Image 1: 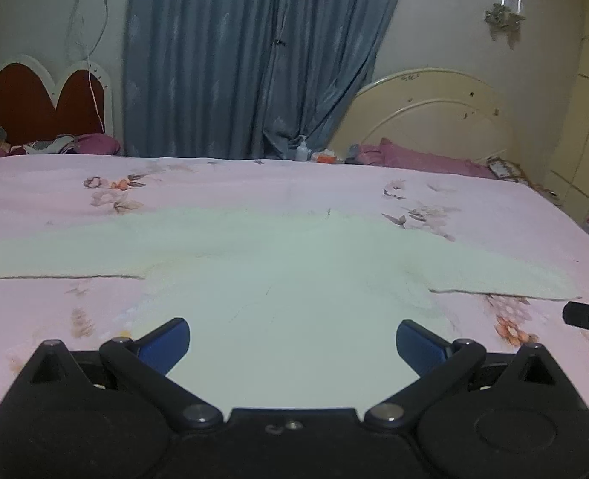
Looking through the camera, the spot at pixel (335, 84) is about 156 cm away.
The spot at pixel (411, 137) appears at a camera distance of 179 cm.
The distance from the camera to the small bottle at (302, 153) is 161 cm.
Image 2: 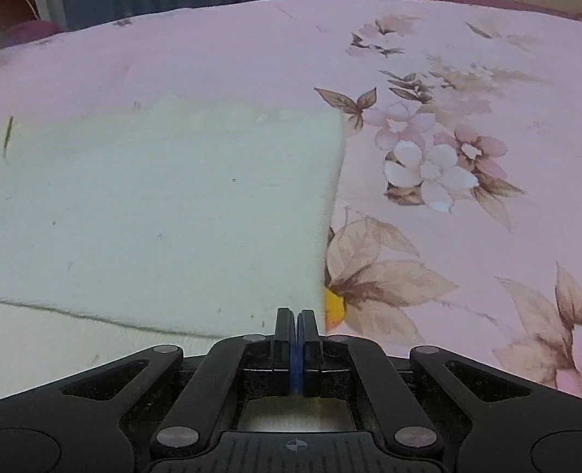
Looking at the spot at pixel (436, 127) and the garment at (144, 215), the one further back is the spot at pixel (436, 127).
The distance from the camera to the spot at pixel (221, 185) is 22 cm.
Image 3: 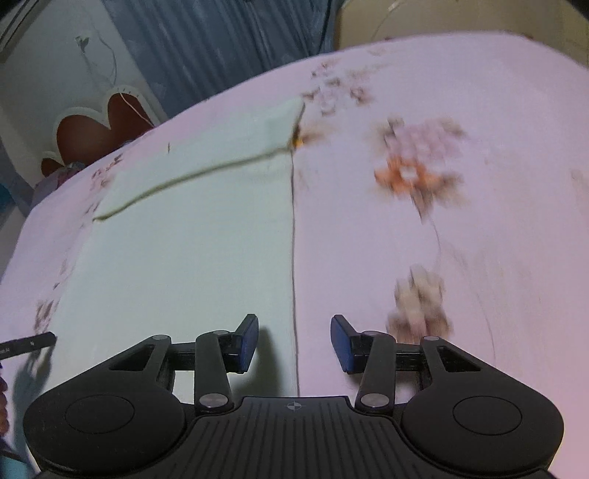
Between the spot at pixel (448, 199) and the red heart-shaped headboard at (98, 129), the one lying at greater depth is the red heart-shaped headboard at (98, 129).
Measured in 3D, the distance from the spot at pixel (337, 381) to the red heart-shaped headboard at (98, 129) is 225 cm.
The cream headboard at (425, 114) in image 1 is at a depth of 172 cm.
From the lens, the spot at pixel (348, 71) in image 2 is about 31 cm away.
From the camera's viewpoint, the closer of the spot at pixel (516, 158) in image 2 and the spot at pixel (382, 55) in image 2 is the spot at pixel (516, 158) in image 2.
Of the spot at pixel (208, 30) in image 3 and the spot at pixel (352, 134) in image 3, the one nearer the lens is the spot at pixel (352, 134) in image 3.
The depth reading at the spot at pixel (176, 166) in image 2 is 23 cm.
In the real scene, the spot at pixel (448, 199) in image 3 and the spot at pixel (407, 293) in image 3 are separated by 9 cm, point to point.
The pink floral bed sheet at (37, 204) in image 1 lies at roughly 42 cm from the camera.
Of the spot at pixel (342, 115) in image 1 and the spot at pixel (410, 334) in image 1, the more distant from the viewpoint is the spot at pixel (342, 115) in image 1.
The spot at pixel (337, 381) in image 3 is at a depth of 14 cm.
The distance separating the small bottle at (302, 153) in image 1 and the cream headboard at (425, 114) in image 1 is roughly 83 cm.
